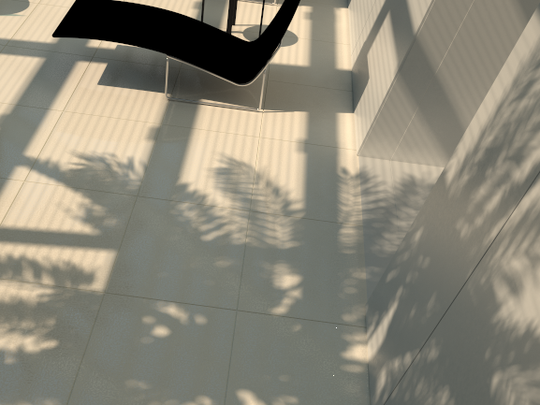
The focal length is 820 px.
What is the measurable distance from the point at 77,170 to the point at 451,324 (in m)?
3.36

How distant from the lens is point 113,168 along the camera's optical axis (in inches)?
244

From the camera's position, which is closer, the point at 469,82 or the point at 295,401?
the point at 295,401

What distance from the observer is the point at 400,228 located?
5994mm

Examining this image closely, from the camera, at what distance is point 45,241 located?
532cm

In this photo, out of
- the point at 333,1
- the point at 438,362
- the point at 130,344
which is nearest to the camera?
the point at 438,362

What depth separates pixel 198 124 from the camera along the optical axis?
6.96 metres

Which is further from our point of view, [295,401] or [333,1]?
[333,1]

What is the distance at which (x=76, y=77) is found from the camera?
7430 mm

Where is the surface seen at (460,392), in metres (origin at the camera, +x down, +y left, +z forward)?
(0.80, -0.81, 3.41)

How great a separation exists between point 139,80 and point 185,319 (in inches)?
129

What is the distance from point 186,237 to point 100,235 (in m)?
0.58

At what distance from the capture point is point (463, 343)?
140 inches

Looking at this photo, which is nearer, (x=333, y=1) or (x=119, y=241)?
(x=119, y=241)

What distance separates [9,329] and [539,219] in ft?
9.59

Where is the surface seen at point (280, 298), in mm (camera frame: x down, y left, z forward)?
(608, -65, 5128)

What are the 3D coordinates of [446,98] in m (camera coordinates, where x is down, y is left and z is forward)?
(-0.78, -1.36, 6.55)

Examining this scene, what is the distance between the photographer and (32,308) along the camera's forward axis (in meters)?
4.75

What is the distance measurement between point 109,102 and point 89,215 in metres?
1.74

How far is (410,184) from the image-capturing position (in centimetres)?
655

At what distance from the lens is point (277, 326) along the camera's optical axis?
16.1 ft

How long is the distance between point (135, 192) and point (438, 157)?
2.50 m

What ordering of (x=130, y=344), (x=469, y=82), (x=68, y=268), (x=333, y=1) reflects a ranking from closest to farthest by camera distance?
(x=130, y=344)
(x=68, y=268)
(x=469, y=82)
(x=333, y=1)
